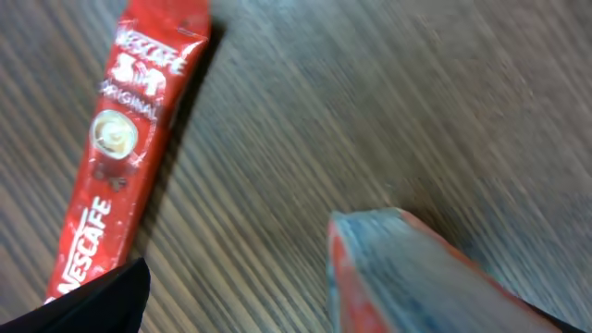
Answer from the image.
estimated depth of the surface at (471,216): 9 centimeters
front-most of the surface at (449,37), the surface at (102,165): the surface at (449,37)
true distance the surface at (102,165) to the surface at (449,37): 12 centimeters
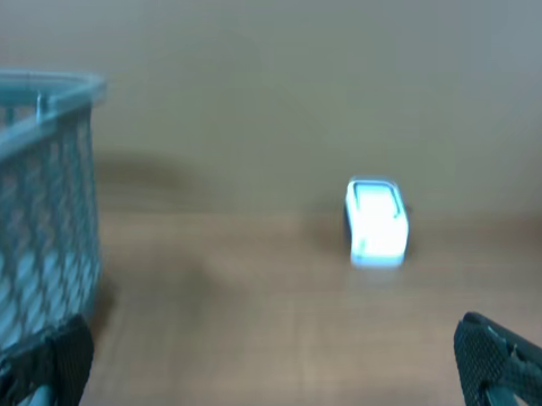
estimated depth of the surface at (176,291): 51 centimeters
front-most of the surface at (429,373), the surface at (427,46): the surface at (429,373)
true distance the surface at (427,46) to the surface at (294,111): 24 centimeters
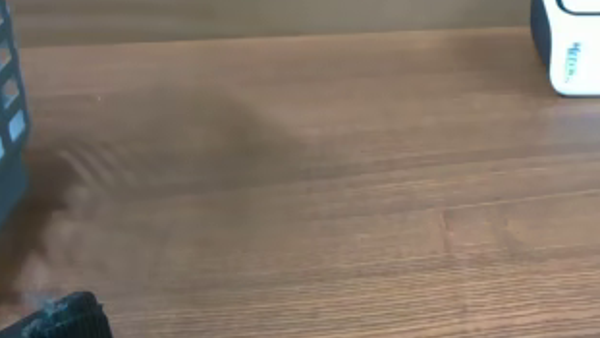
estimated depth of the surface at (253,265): 36 centimeters
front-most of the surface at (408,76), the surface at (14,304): the surface at (14,304)
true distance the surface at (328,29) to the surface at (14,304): 38 centimeters
